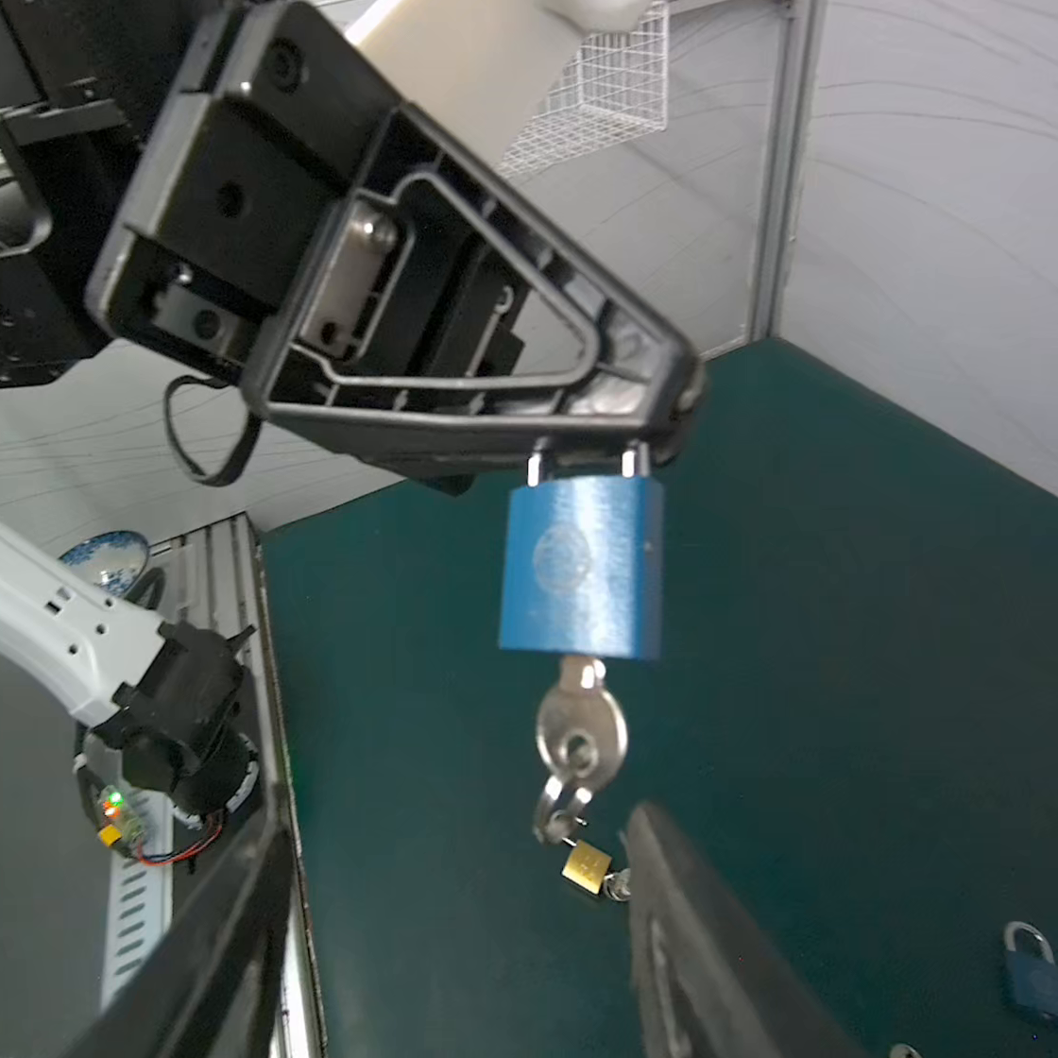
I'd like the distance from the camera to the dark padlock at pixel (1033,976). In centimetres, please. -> 34.0 cm.
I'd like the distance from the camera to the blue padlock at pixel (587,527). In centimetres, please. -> 9.3 cm.
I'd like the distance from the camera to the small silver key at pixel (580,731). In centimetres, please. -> 9.4 cm.
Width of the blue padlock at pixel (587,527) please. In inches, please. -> 0.9 in.
